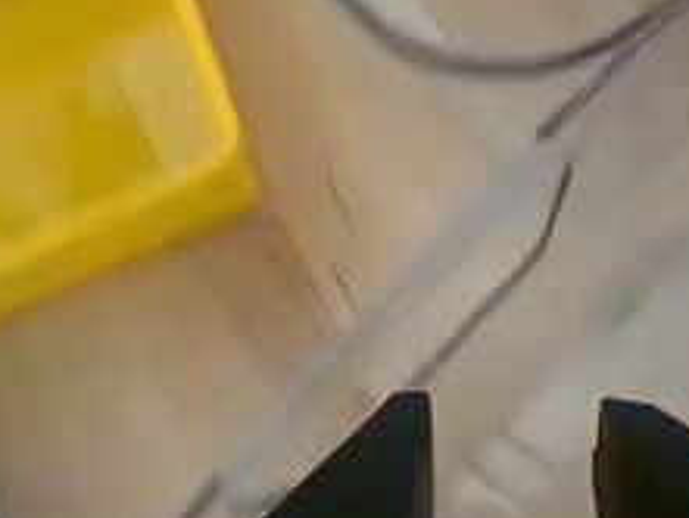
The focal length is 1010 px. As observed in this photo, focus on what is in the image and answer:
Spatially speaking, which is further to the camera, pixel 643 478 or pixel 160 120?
pixel 160 120

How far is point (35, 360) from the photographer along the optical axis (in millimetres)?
266

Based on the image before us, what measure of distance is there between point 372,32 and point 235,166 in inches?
2.60

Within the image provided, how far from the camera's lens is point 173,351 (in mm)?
258

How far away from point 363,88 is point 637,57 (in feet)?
0.23

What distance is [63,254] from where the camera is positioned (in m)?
0.23

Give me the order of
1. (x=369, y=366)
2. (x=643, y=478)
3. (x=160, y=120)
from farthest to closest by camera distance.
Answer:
(x=160, y=120) > (x=369, y=366) > (x=643, y=478)

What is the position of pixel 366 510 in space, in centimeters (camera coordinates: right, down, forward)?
(0.2, 1.9, 7.6)

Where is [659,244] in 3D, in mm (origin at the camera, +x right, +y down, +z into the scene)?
(75, -3, 232)

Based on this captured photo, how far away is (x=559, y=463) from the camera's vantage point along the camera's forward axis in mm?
228

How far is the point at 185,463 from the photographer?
0.821 ft

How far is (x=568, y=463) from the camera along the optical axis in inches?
8.94

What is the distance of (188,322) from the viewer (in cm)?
25.8

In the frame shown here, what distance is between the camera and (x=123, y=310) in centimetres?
26.4

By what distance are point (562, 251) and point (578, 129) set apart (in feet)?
0.10

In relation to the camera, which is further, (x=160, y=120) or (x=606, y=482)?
(x=160, y=120)

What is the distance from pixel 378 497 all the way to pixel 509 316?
0.16 metres

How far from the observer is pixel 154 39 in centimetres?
27.8

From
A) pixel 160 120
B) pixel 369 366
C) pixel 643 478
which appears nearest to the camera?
pixel 643 478

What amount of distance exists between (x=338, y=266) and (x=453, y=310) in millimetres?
31

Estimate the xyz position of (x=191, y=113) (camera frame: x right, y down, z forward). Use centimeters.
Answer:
(-3.9, -3.8, 27.1)

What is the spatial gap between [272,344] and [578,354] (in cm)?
7.4
